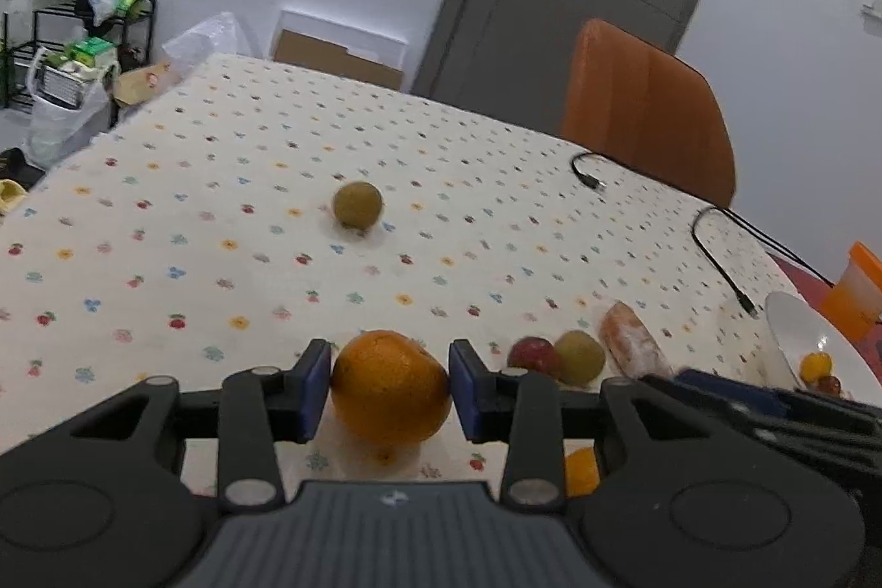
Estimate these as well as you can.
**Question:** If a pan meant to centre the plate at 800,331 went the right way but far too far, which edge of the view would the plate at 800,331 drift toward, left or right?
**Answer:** Left.

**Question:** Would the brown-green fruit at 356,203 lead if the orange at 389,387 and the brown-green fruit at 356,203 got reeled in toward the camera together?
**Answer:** No.

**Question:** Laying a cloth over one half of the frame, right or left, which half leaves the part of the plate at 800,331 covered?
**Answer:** Right.

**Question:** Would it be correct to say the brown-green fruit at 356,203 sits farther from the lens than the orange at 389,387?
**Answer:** Yes.

